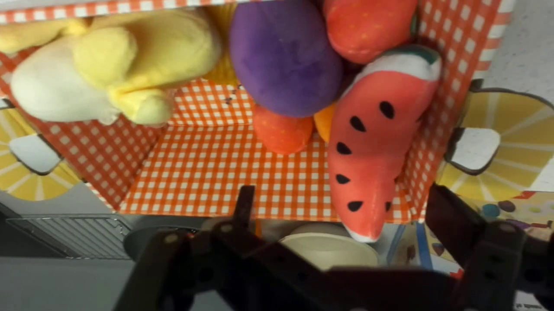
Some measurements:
Input: What distance is the surface at column 333, row 33 from the camera at in m? Leave out the unit.
Output: 0.180
Input: I need to know: is the surface at column 266, row 30 nearer the camera than the surface at column 290, row 120 is? Yes or no?
Output: yes
Input: Identify whichever of the surface at column 103, row 235 and the surface at column 27, row 262 lies farther from the camera.
Output: surface at column 27, row 262
Input: Is the surface at column 116, row 276 nearer than 1 metre to the camera or not? Yes or no?
Output: yes
Input: Can you tell how far the surface at column 408, row 34 is from the camera in m? Leave out the unit.
Output: 0.181
